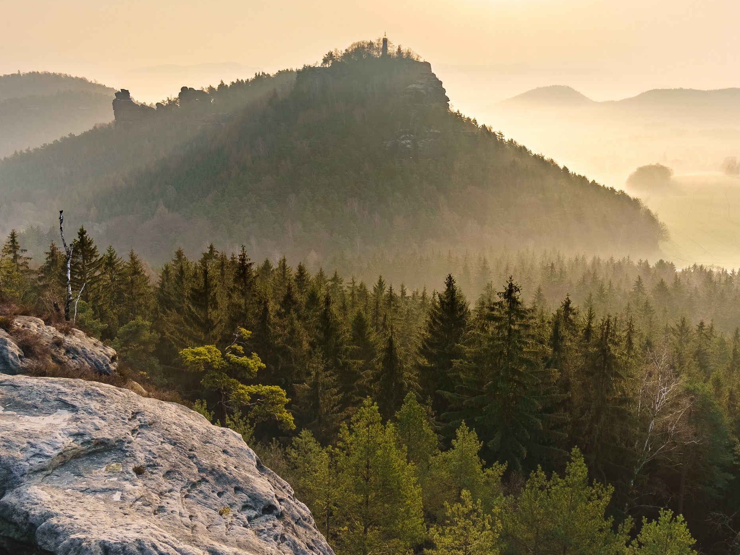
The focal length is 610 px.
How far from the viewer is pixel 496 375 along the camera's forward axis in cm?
4151

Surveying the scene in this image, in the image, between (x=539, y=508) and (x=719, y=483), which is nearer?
(x=539, y=508)

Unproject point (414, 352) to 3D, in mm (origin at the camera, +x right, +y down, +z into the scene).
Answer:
(3846, 6065, 49730)

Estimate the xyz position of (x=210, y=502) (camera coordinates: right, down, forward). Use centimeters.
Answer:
(-488, 705, 2005)

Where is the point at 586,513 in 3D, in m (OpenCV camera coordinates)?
(10.86, 11.70, 30.05)

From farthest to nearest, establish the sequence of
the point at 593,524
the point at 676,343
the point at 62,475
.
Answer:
1. the point at 676,343
2. the point at 593,524
3. the point at 62,475

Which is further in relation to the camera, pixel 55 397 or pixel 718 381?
pixel 718 381

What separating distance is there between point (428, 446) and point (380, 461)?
28.0ft

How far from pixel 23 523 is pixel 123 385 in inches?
452

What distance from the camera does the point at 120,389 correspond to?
79.5 ft

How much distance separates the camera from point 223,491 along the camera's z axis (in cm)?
2074

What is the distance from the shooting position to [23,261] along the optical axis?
59447 mm

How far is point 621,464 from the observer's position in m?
44.8

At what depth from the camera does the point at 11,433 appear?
19.4 metres

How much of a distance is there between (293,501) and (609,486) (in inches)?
808

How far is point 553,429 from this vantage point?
43.5m

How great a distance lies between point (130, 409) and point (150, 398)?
3549mm

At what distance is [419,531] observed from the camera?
2764cm

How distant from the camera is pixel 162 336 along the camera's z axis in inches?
1964

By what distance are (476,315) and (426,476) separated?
1516cm

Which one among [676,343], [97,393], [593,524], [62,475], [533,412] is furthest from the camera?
[676,343]

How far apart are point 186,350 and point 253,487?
51.7ft

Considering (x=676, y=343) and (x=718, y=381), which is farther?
(x=676, y=343)
